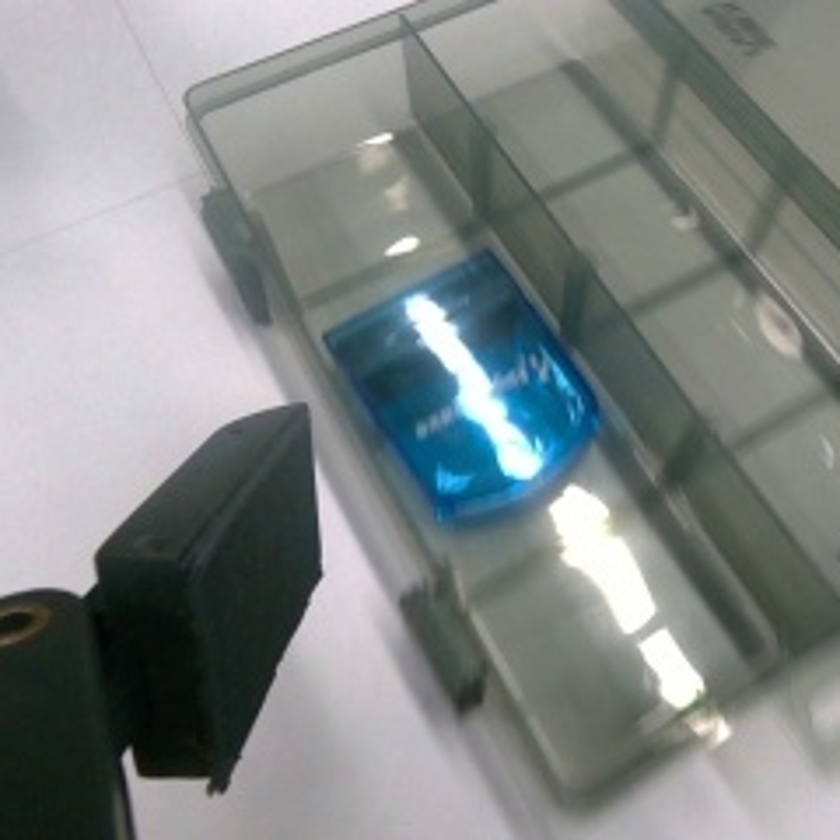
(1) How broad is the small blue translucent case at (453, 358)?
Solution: roughly 5.1cm
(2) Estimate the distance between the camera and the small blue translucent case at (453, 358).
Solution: roughly 19.8cm
